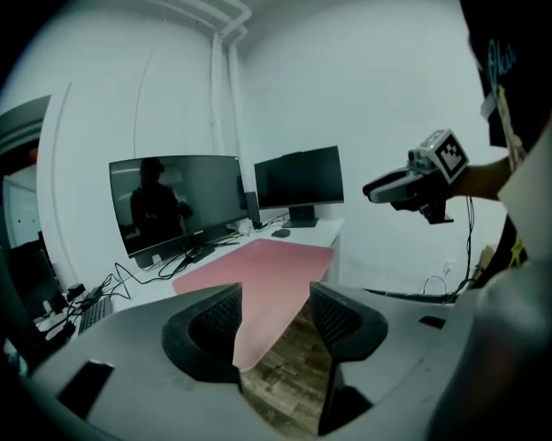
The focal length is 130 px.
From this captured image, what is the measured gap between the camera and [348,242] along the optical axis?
90.6 centimetres

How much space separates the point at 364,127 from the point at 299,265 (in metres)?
0.92

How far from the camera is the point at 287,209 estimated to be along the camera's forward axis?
108.4 centimetres

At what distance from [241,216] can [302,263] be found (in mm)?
468

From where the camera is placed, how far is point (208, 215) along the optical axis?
59.8 cm

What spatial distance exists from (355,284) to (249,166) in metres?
1.29

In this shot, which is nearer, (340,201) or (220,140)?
(340,201)

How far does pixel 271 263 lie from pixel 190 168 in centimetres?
53.6

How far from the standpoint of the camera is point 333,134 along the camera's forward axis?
30.48 inches

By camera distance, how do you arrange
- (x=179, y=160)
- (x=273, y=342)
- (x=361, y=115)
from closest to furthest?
1. (x=273, y=342)
2. (x=179, y=160)
3. (x=361, y=115)

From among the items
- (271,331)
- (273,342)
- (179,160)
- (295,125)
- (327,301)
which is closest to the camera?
(327,301)

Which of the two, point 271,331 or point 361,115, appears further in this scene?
point 361,115

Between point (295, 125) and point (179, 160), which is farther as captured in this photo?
point (295, 125)

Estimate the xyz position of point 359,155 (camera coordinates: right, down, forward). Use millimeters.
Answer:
(536, -421, 727)

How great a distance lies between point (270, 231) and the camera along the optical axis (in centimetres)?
79.5

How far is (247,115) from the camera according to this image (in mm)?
1002

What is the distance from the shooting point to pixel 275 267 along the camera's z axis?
409mm

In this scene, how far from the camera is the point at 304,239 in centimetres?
59.2

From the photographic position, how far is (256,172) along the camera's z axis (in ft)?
2.86

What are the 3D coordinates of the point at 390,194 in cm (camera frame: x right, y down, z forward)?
(18.4, -4.2, 17.5)

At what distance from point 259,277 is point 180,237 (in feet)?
1.30

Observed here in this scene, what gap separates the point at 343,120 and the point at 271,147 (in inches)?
23.01

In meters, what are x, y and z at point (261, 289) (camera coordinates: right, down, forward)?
(-0.037, 0.176, 0.316)
